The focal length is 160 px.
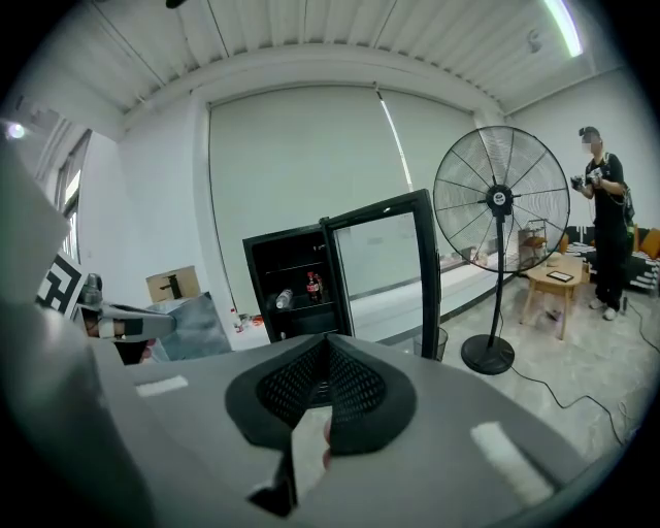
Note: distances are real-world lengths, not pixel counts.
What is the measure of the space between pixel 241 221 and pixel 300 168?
661 millimetres

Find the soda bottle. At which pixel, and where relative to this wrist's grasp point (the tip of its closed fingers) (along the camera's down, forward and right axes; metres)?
[311,288], offset (0.111, 0.761, -0.079)

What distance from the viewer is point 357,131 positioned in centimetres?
124.3

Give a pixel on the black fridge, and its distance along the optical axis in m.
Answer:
[270,314], 0.746 m

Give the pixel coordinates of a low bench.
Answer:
[557, 282]

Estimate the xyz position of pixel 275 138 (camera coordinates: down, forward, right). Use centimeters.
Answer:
(-106.8, 116.0, -45.5)

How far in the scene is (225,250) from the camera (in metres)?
1.20

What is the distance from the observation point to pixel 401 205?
39.9cm

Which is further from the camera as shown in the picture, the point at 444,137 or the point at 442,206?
the point at 444,137

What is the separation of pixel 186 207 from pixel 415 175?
80.97 inches

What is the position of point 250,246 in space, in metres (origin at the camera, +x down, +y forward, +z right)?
(-0.055, 0.685, -0.357)

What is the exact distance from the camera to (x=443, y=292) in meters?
1.32

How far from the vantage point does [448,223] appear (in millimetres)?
852

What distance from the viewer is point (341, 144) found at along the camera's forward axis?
1.24m

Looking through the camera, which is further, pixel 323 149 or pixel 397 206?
pixel 323 149

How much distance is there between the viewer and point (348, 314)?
2.315ft

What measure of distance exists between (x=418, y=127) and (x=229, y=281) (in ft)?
8.22

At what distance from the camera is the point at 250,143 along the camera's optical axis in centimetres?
113.5

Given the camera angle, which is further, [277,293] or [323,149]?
[323,149]

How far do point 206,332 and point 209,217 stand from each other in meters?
0.91

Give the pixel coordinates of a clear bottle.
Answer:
(283, 298)
